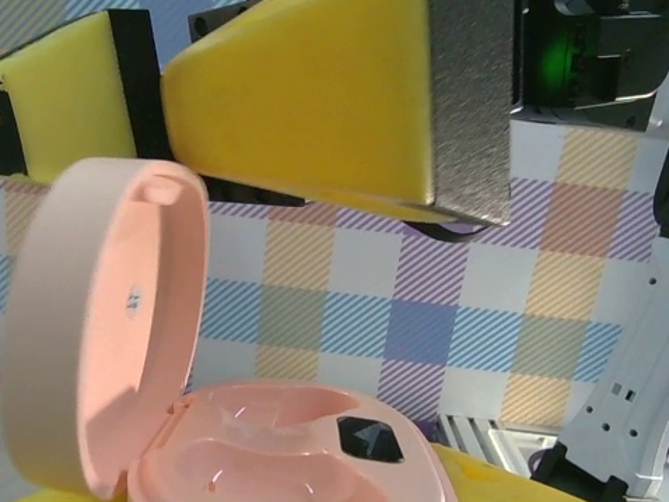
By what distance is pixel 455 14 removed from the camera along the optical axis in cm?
7.9

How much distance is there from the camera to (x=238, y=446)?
0.068 metres

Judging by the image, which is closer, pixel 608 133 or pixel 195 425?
pixel 195 425

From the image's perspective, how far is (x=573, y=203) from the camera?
72.1 centimetres

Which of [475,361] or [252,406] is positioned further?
[475,361]

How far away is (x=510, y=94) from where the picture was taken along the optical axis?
0.316 ft

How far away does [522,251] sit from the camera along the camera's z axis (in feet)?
2.402

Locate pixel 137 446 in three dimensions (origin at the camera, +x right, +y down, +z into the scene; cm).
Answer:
(-2.7, 2.7, 7.2)

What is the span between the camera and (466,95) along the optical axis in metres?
0.084

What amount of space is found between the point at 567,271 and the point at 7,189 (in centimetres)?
74.2

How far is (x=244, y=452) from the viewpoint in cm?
6.7

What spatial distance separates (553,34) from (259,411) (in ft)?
0.674

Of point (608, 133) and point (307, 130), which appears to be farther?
point (608, 133)

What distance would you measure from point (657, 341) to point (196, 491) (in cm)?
43.7

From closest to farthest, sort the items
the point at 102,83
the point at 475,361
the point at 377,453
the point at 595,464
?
the point at 377,453
the point at 102,83
the point at 595,464
the point at 475,361

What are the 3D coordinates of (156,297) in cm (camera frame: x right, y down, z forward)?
(-3.1, 0.8, 9.4)

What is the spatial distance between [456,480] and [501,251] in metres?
0.687

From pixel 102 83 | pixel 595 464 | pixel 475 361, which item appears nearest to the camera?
pixel 102 83

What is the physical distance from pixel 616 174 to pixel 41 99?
28.18 inches

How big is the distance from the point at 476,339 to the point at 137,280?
719 millimetres

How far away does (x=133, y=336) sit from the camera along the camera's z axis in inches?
3.33

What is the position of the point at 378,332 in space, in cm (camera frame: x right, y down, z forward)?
(5.9, 11.1, 75.1)

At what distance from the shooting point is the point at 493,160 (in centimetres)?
9.4
